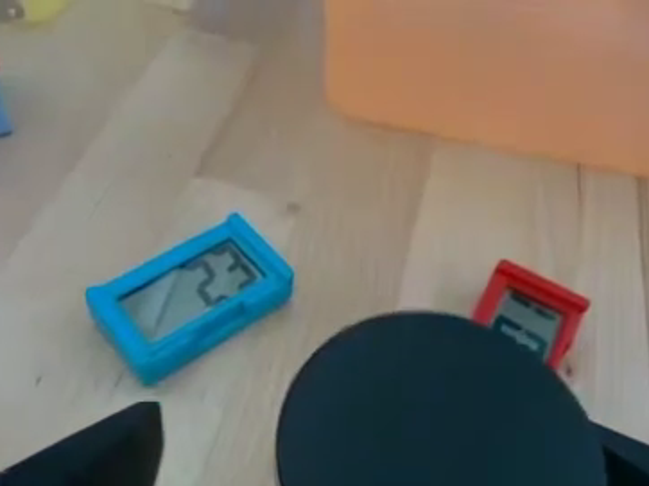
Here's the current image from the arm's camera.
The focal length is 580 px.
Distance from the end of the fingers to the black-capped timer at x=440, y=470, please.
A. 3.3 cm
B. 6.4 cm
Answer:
A. 3.3 cm
